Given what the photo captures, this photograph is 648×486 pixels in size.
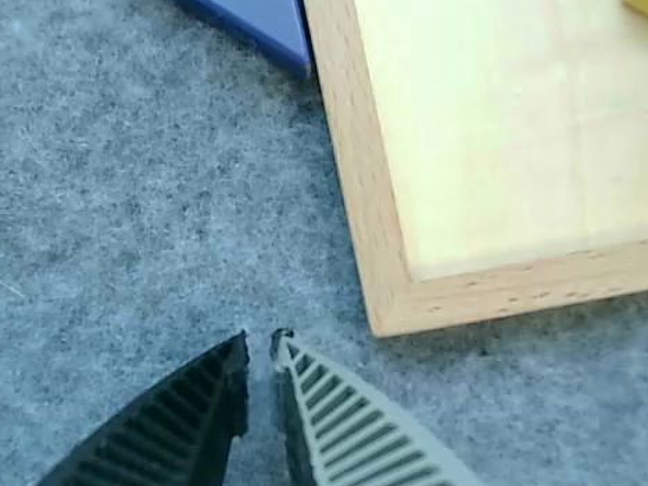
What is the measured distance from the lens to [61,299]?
0.134 metres

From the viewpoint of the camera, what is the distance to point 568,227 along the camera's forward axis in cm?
13.0

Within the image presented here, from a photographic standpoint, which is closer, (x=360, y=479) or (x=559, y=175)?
(x=360, y=479)

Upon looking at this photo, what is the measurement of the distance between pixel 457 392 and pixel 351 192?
0.151ft

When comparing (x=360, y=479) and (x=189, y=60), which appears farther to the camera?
(x=189, y=60)

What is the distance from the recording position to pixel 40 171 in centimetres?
13.6

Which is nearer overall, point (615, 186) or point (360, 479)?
point (360, 479)

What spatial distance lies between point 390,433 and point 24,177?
0.097 meters

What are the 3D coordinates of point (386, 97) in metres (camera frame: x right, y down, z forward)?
(0.013, -0.030, 0.133)

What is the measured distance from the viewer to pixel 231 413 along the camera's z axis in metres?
0.115

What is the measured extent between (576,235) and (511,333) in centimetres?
2.4

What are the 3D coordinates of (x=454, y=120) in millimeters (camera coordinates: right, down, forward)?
(27, -25, 133)

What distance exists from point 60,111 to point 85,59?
13 millimetres

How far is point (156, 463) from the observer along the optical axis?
0.090 m

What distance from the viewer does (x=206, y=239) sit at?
5.25 inches

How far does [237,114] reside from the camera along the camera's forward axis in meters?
0.135

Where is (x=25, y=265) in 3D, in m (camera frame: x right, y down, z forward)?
(-0.066, 0.005, 0.134)

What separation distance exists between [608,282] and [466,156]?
3.6cm

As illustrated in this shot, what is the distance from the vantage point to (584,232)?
0.426 feet

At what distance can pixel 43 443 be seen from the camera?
0.131 metres

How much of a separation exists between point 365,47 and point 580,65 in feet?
0.142
